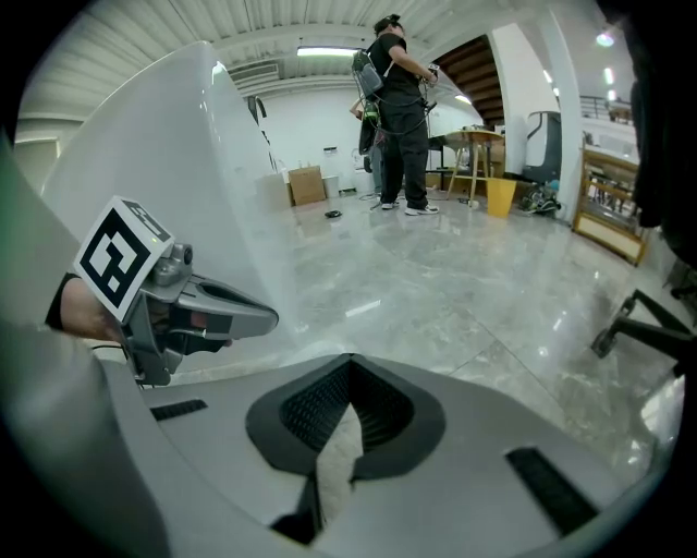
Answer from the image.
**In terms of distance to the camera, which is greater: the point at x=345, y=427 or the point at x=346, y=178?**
point at x=346, y=178

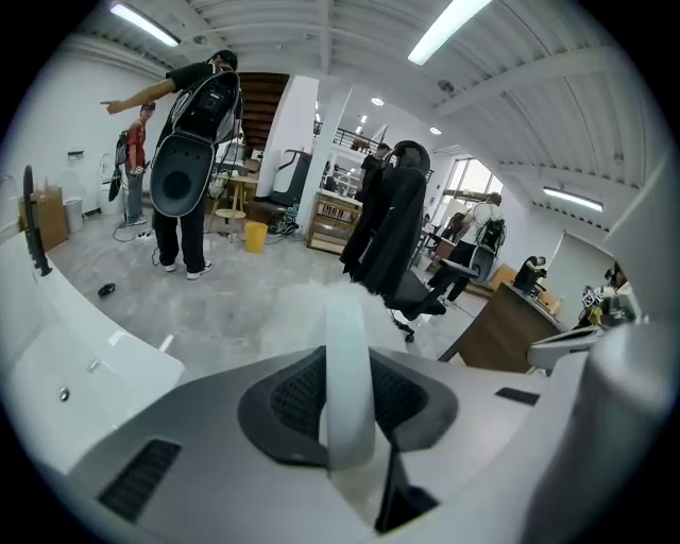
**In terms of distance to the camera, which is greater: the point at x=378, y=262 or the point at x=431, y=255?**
point at x=431, y=255

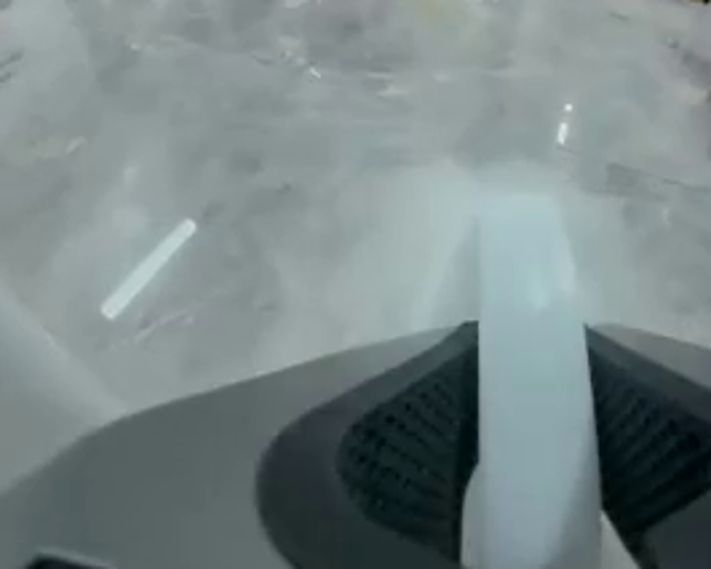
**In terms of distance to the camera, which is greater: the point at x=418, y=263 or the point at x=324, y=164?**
point at x=324, y=164

